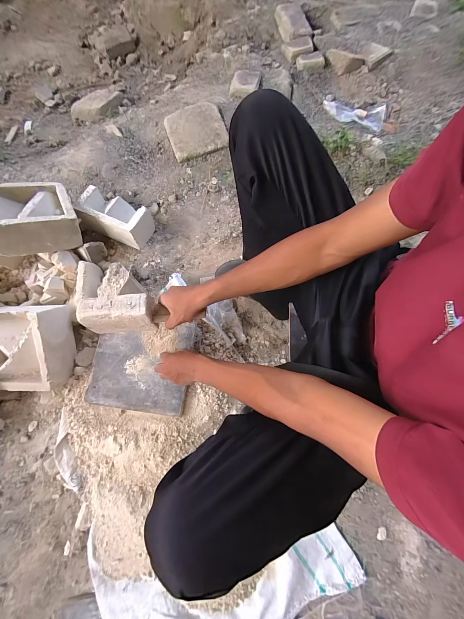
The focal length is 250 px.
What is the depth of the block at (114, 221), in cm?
77.7
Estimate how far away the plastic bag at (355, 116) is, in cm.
98.6
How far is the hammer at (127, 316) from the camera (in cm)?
52.2
